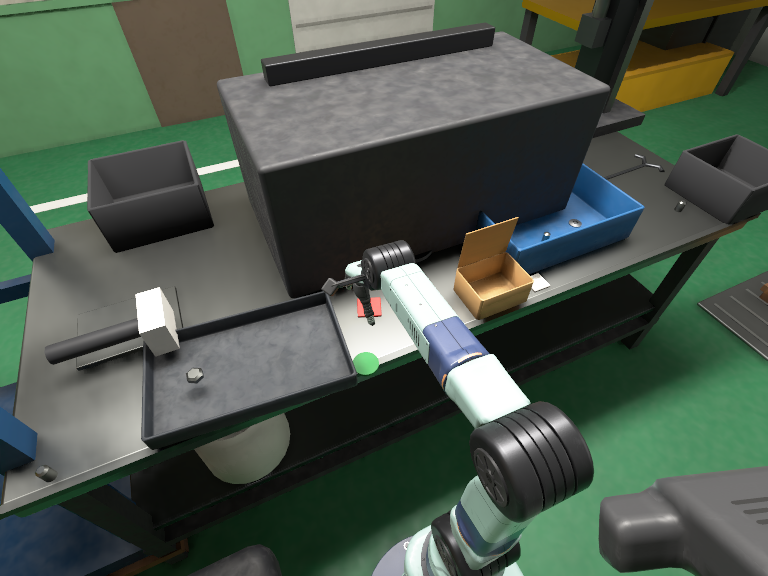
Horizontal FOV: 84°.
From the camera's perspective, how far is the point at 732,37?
4.256m

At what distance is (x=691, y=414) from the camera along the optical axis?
1.957 m

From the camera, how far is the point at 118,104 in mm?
3558

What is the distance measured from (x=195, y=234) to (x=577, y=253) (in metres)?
1.296

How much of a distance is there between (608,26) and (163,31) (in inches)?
126.99

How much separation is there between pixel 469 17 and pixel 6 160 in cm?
434.1

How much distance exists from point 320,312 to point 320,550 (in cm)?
97.2

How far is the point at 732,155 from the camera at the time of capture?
1693mm

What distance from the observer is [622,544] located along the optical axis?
0.258 meters

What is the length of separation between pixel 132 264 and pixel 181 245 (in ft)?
0.524

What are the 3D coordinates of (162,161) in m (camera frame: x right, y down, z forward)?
(-0.824, -0.470, 1.594)

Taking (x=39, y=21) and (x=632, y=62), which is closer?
(x=39, y=21)

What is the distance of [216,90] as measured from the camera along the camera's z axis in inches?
149.05

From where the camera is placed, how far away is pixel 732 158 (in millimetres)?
1696

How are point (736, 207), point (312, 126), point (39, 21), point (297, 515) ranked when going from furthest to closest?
point (39, 21) → point (297, 515) → point (736, 207) → point (312, 126)

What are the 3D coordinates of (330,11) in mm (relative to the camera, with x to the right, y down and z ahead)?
(-467, -2416, 3746)

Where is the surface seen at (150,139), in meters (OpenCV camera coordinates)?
(-1.991, -1.266, 3.656)

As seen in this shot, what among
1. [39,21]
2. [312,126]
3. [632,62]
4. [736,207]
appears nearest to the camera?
[312,126]

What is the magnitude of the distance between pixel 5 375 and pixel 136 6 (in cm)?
273.2

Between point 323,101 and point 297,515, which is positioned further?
point 297,515

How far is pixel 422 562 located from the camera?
35.19 inches

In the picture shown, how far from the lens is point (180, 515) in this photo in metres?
1.387
